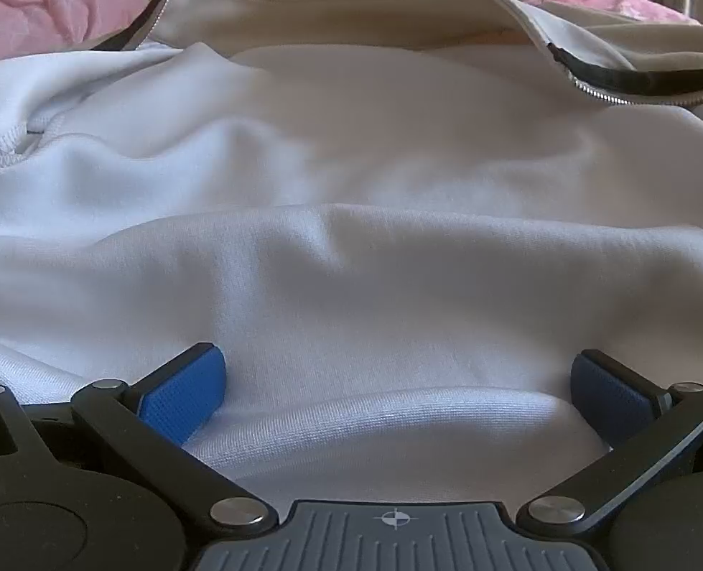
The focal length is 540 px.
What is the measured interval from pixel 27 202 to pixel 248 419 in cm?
12.5

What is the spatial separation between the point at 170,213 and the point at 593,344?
6.09 inches

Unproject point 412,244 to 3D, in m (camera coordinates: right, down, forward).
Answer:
(0.017, -0.012, 0.153)

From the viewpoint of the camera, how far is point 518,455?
0.11 meters

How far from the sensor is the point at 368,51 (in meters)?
0.29

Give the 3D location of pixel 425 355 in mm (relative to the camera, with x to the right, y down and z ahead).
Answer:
(19, 18, 135)

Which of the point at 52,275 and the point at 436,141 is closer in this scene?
the point at 52,275

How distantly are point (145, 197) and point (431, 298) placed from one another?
120mm

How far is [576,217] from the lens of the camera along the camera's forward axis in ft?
0.58

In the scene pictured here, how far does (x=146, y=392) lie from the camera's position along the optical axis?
103mm

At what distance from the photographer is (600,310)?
14.2 centimetres

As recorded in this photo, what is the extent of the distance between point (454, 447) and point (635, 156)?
0.482 ft

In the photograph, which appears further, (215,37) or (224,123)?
(215,37)

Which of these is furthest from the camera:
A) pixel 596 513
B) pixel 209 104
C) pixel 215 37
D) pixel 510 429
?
pixel 215 37

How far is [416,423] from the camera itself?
114mm

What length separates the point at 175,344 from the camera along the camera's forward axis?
0.480 ft

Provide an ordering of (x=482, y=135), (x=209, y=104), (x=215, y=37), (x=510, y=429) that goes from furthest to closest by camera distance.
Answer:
(x=215, y=37)
(x=209, y=104)
(x=482, y=135)
(x=510, y=429)

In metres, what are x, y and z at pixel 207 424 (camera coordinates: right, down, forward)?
(-0.035, 0.034, 0.125)

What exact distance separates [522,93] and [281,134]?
120 millimetres

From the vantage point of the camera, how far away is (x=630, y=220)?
0.561ft

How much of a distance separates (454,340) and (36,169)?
0.17 metres

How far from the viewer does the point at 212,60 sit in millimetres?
294

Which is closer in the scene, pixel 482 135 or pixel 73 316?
pixel 73 316
